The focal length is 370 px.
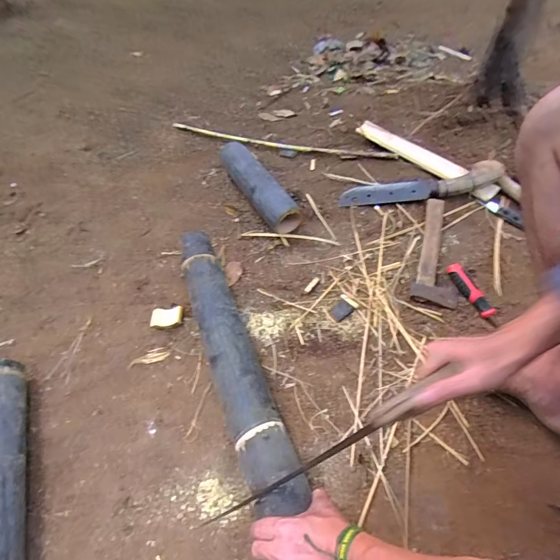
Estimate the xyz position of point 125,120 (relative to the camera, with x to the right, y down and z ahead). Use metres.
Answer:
(-0.556, -0.576, 1.333)

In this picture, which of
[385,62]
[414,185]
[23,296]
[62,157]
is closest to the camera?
[23,296]

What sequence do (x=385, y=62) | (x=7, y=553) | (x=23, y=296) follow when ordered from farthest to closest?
(x=385, y=62), (x=23, y=296), (x=7, y=553)

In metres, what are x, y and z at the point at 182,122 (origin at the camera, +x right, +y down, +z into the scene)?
(-0.338, -0.544, 1.279)

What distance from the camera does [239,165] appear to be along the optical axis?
93.9cm

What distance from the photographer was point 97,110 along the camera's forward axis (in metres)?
1.401

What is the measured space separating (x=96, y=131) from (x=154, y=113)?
0.214 m

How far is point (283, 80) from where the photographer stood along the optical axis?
150.6cm

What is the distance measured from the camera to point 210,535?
1.729 ft

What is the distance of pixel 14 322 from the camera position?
0.772 meters

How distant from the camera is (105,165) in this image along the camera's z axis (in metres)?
1.132

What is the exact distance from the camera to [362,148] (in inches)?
40.57

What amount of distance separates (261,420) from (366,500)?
0.629 feet

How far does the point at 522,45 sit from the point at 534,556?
1050 millimetres

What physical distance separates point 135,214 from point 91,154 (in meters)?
0.373

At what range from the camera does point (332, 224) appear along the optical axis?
2.964 feet

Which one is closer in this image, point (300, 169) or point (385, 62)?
point (300, 169)

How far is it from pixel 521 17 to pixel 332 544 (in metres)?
1.116

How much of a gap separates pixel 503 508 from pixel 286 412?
34.0 cm

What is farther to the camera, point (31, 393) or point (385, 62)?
point (385, 62)

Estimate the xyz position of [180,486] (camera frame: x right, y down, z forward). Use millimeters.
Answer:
(-152, 316, 567)

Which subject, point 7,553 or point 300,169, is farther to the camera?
point 300,169

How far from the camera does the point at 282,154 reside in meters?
1.098
